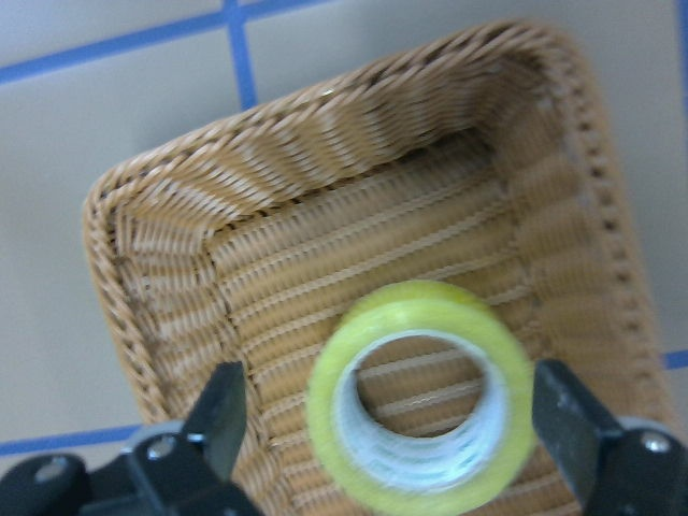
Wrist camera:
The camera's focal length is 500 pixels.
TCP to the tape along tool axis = 7.9 cm
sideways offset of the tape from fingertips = Right by 3.5 cm
